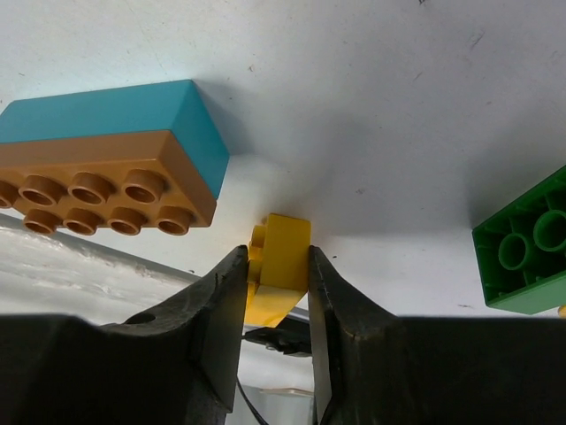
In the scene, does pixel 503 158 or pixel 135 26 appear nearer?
pixel 135 26

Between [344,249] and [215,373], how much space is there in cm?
10.1

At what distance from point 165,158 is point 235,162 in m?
0.04

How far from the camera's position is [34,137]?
9.5 centimetres

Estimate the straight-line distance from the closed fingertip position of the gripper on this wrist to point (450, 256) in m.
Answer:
0.08

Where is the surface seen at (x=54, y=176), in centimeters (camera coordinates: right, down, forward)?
(-6.2, -0.9, 9.1)

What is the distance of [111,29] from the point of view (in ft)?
0.28

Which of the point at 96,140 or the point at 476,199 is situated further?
the point at 476,199

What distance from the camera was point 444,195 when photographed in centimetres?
12.5

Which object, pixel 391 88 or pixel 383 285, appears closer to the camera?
pixel 391 88

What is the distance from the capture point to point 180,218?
0.10 m

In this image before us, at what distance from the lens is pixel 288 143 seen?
11.2 centimetres

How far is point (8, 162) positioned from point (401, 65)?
0.10 m

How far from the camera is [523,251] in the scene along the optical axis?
0.391 feet

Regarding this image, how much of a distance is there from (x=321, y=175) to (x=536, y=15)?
7.1cm

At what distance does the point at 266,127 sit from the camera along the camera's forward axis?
0.11m

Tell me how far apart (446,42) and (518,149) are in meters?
0.04

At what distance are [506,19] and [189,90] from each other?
76 millimetres

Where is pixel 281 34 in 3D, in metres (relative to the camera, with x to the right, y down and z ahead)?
(-0.002, -0.041, 0.081)

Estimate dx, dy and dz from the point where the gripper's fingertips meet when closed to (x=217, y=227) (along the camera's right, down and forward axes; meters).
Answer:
(-0.029, -0.011, 0.016)

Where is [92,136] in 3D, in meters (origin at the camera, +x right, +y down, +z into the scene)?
(-0.051, -0.019, 0.089)

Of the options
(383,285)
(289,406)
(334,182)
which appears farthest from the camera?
(289,406)

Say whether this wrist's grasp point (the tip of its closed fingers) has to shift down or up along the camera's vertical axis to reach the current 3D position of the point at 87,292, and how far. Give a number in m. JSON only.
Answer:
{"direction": "down", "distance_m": 0.046}

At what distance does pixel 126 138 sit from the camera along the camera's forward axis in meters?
0.09

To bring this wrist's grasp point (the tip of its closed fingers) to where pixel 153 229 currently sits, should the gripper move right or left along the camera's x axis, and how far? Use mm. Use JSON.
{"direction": "left", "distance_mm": 64}

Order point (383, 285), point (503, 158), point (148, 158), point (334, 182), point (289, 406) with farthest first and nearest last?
1. point (289, 406)
2. point (383, 285)
3. point (334, 182)
4. point (503, 158)
5. point (148, 158)

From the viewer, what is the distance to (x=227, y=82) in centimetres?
9.4
